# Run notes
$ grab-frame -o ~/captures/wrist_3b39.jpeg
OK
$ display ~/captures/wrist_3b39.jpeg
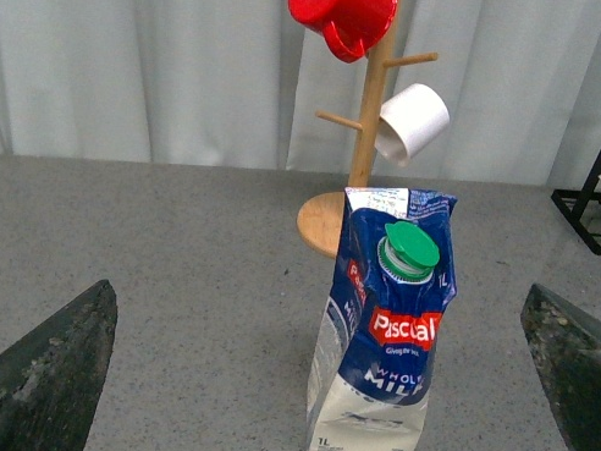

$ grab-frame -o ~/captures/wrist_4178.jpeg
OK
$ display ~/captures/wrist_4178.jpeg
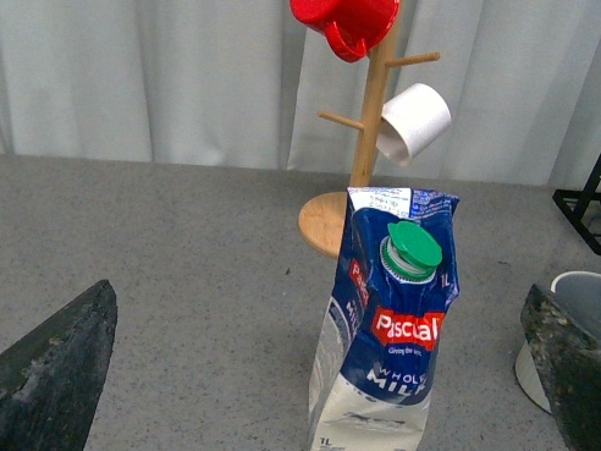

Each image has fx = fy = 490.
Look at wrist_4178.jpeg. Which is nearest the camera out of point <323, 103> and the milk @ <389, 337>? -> milk @ <389, 337>
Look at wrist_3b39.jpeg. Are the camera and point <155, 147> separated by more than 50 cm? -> Yes.
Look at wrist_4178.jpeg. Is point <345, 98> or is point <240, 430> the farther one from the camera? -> point <345, 98>
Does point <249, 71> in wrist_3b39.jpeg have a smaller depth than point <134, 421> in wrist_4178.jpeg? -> No.
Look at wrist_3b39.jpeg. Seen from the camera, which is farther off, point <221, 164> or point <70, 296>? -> point <221, 164>
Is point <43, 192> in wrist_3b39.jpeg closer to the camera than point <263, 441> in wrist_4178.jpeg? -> No.
